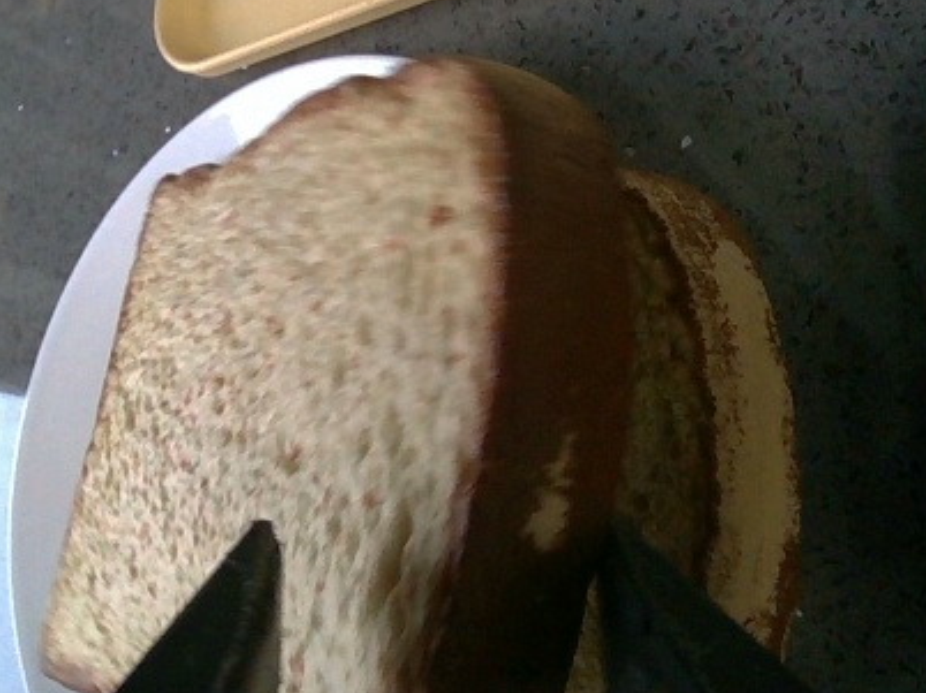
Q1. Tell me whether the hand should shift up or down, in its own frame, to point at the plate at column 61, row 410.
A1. down

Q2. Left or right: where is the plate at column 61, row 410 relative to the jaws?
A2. left

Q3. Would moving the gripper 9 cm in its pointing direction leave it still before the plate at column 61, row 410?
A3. yep

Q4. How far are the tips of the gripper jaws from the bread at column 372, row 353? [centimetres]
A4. 3.1 cm

